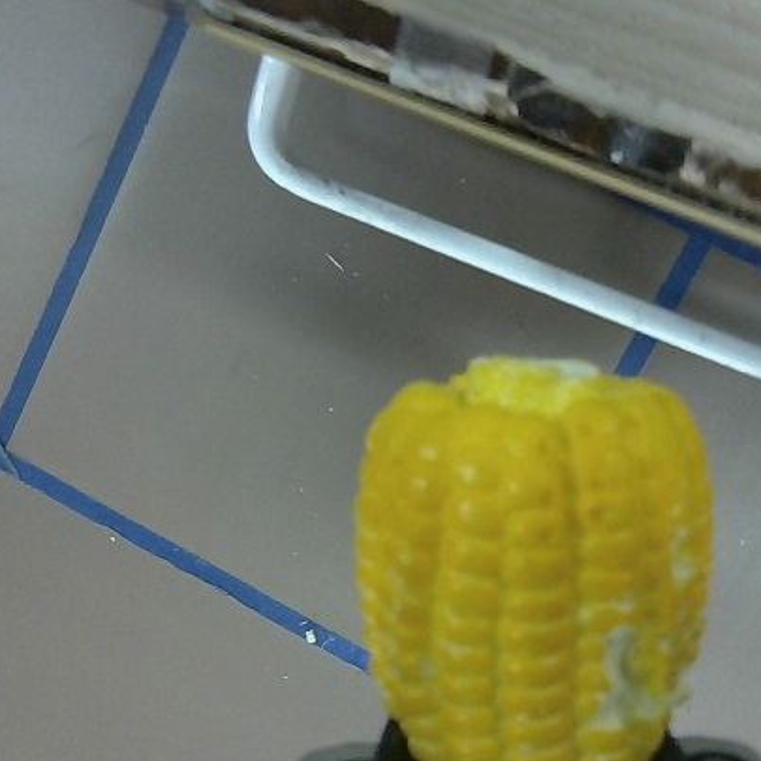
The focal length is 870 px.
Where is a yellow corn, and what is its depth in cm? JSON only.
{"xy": [536, 510], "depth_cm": 10.2}
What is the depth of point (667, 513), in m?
0.11
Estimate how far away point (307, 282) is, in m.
0.39
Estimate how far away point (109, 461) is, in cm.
40.6
